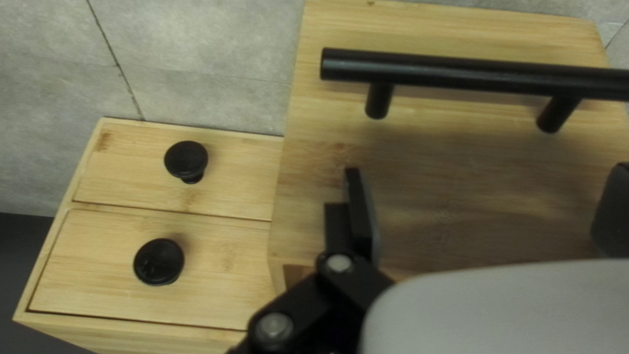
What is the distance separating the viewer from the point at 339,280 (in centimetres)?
10.2

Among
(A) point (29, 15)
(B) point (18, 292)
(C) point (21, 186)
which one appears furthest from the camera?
(B) point (18, 292)

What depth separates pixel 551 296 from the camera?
0.247 feet

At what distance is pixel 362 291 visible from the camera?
3.85 inches

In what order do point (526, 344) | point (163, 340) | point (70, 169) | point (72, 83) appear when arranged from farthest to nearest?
point (70, 169), point (72, 83), point (163, 340), point (526, 344)

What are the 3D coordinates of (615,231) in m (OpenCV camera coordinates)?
(0.102, 0.019, 0.140)

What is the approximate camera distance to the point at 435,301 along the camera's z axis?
3.02 inches

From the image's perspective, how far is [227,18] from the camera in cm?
25.5

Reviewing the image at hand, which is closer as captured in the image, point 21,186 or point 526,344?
point 526,344

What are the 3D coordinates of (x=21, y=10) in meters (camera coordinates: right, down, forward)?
(-0.178, -0.101, 0.263)

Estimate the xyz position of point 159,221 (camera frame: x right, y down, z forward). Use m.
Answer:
(-0.111, 0.032, 0.310)

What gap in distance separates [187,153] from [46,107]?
0.449 ft

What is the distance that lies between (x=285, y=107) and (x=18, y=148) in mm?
278

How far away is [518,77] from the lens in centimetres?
16.4

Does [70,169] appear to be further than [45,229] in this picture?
No

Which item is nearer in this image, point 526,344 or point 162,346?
point 526,344

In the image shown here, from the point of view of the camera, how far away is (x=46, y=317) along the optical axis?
273 mm

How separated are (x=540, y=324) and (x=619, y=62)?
0.26m

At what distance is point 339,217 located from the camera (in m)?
0.13

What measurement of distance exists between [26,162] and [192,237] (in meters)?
0.25

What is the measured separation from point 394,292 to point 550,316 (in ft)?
0.09

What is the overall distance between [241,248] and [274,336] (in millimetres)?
215

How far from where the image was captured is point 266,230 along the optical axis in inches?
12.38
